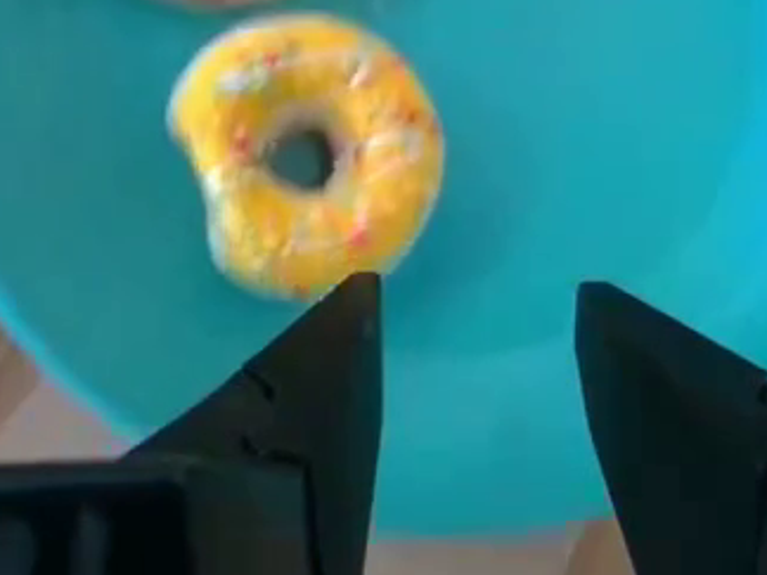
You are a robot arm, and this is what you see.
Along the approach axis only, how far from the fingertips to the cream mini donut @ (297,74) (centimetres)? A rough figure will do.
Roughly 2 centimetres
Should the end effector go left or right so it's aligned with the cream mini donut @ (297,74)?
Left
